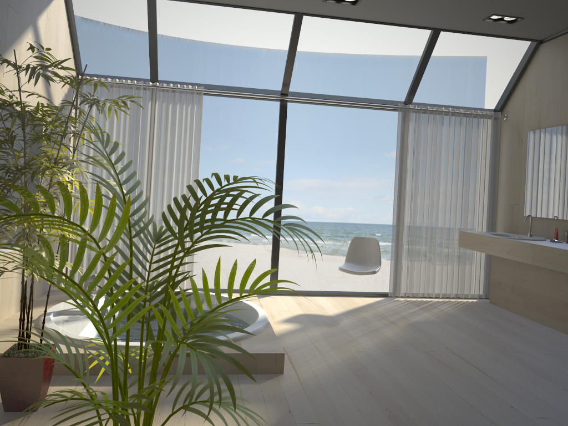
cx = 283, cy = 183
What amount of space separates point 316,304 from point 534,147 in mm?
2695

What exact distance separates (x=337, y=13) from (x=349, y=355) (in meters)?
2.97

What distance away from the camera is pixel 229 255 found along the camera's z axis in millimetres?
15320

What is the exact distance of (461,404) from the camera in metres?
2.67

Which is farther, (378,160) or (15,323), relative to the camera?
(378,160)

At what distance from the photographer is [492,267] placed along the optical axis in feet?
17.5

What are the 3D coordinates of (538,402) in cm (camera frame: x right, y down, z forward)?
(143, 123, 275)

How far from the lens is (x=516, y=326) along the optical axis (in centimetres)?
441

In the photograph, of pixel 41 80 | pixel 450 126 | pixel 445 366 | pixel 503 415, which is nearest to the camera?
pixel 503 415

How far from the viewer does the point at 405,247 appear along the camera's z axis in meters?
5.31

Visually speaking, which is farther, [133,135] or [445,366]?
[133,135]

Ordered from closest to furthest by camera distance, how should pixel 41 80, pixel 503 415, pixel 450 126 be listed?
pixel 503 415, pixel 41 80, pixel 450 126

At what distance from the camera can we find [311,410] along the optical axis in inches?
98.4

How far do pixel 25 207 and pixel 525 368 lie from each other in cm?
322

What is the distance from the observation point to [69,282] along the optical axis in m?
1.21

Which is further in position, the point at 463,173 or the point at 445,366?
the point at 463,173

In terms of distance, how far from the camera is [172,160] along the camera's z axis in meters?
4.88

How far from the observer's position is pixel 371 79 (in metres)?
15.6

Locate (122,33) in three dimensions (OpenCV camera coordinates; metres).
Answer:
(-4.64, -4.32, 14.14)

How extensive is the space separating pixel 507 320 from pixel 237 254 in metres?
11.4

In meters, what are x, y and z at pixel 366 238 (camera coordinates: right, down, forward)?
(0.84, 0.56, 5.04)

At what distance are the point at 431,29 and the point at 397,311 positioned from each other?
108 inches

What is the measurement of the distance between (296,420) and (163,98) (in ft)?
11.3
